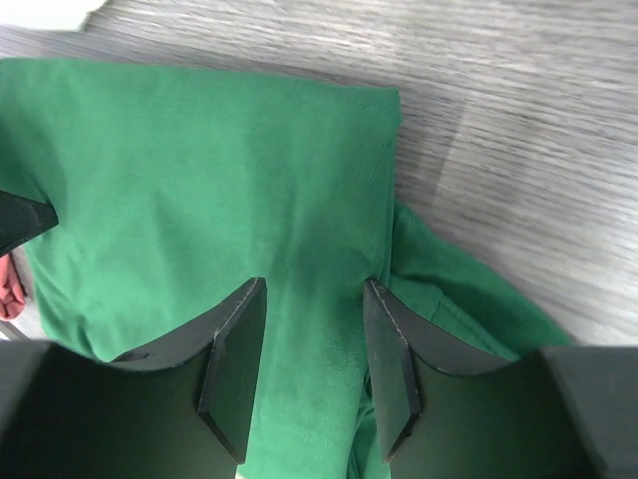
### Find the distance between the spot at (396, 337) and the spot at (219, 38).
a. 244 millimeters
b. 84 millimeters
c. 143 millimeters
c

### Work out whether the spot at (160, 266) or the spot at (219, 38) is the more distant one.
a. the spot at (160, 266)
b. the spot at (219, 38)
a

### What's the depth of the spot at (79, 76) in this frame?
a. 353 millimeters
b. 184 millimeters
b

